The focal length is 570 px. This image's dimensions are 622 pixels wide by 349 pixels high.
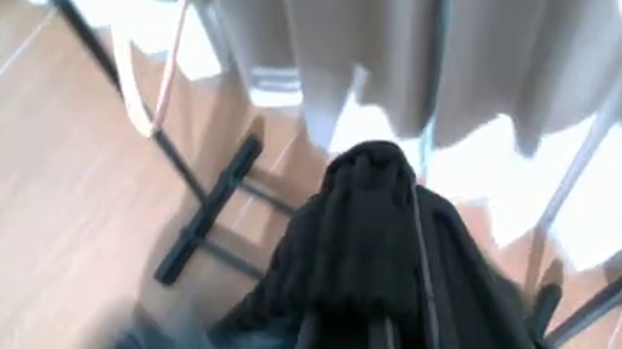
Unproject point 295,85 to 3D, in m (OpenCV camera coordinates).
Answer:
(-0.032, -0.200, 1.337)

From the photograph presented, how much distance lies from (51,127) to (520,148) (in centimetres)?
117.2

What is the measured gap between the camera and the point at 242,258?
4.210 feet

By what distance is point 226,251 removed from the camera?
129.8 centimetres

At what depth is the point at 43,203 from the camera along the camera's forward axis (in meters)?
1.431

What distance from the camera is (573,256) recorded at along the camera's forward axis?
113.4cm

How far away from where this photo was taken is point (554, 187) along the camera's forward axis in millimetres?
1026

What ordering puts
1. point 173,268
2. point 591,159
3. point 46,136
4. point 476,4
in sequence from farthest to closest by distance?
point 46,136
point 173,268
point 591,159
point 476,4

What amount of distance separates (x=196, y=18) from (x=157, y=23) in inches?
6.42

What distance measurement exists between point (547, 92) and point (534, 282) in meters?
0.524

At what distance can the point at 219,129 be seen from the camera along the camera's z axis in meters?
1.455

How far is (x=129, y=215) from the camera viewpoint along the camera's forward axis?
1.383 meters

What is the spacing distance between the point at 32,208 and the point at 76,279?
0.755ft

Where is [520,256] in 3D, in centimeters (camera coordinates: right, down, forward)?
(45.3, 17.6, 119.1)

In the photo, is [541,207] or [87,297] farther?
[87,297]

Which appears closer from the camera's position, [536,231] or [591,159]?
[591,159]

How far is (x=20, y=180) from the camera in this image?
1469 millimetres

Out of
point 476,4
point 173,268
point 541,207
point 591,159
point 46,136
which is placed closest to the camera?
point 476,4

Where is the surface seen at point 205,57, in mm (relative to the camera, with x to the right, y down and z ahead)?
(-250, -279, 1437)

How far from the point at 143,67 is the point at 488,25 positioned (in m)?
1.068

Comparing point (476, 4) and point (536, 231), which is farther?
point (536, 231)

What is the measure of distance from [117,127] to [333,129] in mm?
591

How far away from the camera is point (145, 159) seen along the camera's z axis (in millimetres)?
1449
